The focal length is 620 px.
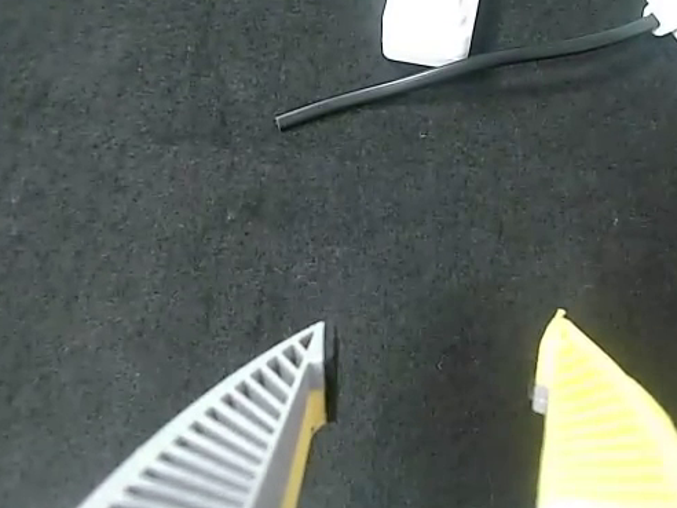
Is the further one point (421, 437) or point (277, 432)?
point (421, 437)

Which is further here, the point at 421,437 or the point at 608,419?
the point at 421,437

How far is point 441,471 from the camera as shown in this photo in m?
0.175

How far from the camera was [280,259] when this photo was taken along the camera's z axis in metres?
0.195

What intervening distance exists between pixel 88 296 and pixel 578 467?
0.505 feet

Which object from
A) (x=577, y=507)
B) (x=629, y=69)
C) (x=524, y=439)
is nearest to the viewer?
(x=577, y=507)

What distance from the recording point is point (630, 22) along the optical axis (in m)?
0.213

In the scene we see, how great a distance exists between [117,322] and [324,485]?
7.7cm

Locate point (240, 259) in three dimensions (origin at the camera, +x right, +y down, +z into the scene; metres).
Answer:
(-0.031, 0.002, 0.196)

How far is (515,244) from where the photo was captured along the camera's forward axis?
0.633ft

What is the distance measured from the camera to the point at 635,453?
3.45 inches

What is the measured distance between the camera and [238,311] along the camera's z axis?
19.1 cm

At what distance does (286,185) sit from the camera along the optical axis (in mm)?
202

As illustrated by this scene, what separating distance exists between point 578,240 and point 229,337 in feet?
0.365

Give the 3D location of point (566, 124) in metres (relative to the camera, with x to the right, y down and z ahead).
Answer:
(0.076, -0.043, 0.204)

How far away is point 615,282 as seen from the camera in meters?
0.188

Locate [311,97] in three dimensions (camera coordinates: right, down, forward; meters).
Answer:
(-0.009, -0.053, 0.211)

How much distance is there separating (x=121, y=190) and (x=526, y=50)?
14.3 centimetres

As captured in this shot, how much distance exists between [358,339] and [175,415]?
56 millimetres

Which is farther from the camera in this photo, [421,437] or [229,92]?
[229,92]

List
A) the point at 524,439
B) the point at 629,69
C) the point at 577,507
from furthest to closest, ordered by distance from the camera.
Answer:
the point at 629,69 > the point at 524,439 > the point at 577,507

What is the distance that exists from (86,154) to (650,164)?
184 millimetres

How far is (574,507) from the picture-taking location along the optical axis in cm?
7.7
